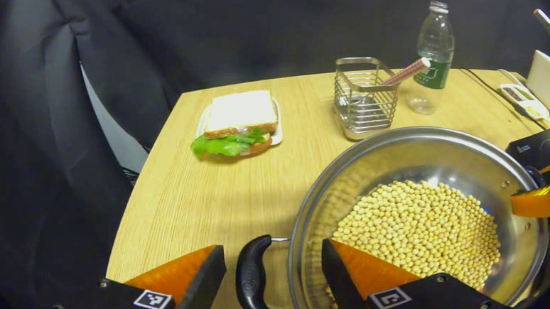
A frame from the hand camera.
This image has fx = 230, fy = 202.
Point [112, 163] is at a depth of 0.550 m.
Depth-wise, of point [338, 254] and point [194, 8], the nearer is point [338, 254].
Point [241, 52] lies at roughly 0.535 m from the camera.
Measured from the camera, point [386, 67] is 0.287 m away.
The z-distance from the camera to point [86, 208] is 0.459 m.
The distance from the camera to point [360, 118] is 0.312 m.
The Euclidean distance from point [194, 8] to point [338, 254] measures 0.607 m.
